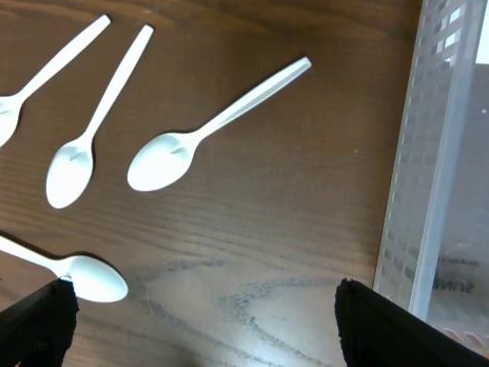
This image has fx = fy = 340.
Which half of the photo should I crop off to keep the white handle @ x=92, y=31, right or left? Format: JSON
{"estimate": "right"}
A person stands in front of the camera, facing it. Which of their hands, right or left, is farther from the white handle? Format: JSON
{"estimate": "left"}
